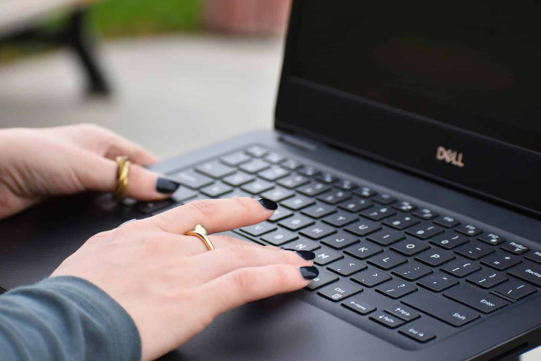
**Question:** what length is the enter key located at <475, 298>
(in m)
**Answer:** About 0.032 m

**Question:** Please compare the laptop hinge and the shift key located at <441, 308> and say which is nearer to the camera.
**Answer:** The shift key

**Question:** The enter key located at <475, 298> is how far from the camera (m)?
**Answer:** About 0.502 m

